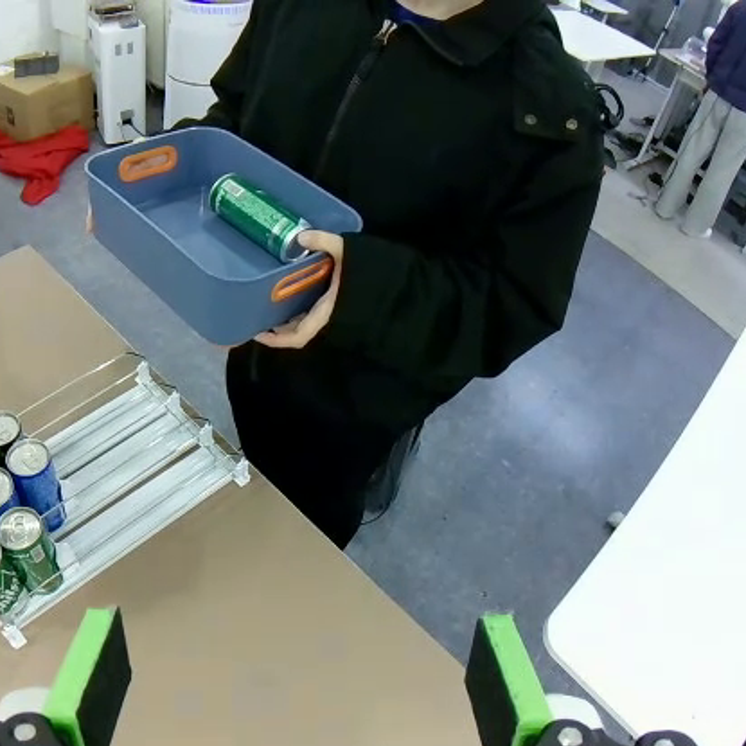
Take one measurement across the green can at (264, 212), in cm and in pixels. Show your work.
Actual size ≈ 5.3 cm
Endpoints: (248, 236), (275, 197)
Apparent size = √((275 − 248)² + (236 − 197)²) = 47 px
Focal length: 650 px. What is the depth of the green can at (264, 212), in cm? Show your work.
Depth = focal length × actual size / apparent size = 650 × 5.3 / 47 = 73.3 cm
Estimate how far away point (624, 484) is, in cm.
203.3
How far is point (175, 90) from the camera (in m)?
2.40
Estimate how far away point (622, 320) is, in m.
2.55
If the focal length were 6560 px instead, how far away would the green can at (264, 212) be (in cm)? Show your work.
Depth = focal length × actual size / apparent size = 6560 × 5.3 / 47 = 739.7 cm
